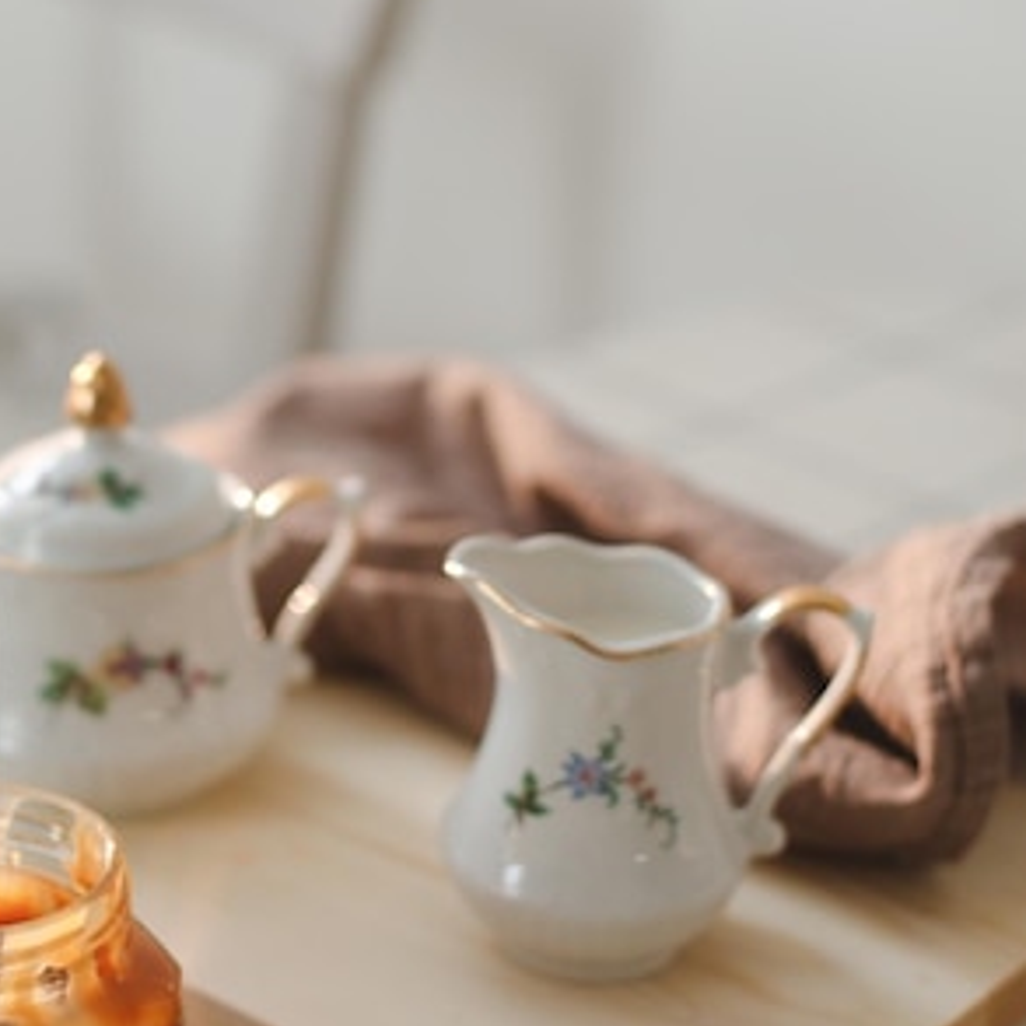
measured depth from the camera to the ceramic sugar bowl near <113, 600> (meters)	1.4
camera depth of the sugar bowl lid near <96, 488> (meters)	1.4
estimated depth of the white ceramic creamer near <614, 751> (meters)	1.3
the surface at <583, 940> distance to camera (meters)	1.3
